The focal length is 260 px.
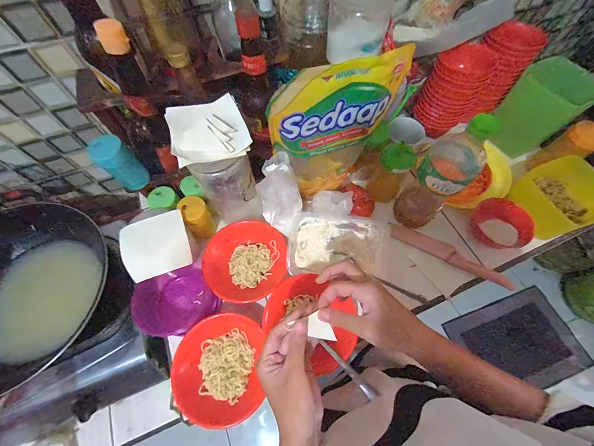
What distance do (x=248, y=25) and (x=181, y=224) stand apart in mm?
307

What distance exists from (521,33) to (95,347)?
103.7cm

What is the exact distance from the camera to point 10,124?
1.578ft

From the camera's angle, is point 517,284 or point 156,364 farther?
point 517,284

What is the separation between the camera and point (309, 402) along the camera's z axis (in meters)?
0.270

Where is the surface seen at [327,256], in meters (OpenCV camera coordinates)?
(0.057, 0.063, 0.485)

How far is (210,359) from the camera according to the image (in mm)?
409

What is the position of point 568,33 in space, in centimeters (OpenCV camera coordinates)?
(91.1, -63.4, 87.2)

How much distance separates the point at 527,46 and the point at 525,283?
56.57 inches

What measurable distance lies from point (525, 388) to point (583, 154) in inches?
19.40

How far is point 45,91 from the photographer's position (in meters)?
0.456

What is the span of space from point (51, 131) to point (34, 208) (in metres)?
0.181

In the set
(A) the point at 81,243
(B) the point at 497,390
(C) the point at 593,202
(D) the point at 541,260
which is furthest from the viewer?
(D) the point at 541,260

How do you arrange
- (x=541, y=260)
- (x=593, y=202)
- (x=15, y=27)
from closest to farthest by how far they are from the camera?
(x=15, y=27), (x=593, y=202), (x=541, y=260)

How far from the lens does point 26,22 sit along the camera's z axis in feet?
1.243

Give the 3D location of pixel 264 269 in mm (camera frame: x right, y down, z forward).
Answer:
(-60, 87, 485)

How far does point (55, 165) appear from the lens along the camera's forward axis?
57.9 cm

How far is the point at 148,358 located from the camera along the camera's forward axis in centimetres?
52.1

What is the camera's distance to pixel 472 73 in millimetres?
507

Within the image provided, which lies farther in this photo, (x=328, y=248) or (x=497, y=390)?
(x=328, y=248)

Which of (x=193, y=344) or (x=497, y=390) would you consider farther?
(x=193, y=344)

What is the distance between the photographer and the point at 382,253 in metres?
0.487

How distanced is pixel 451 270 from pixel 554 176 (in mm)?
297
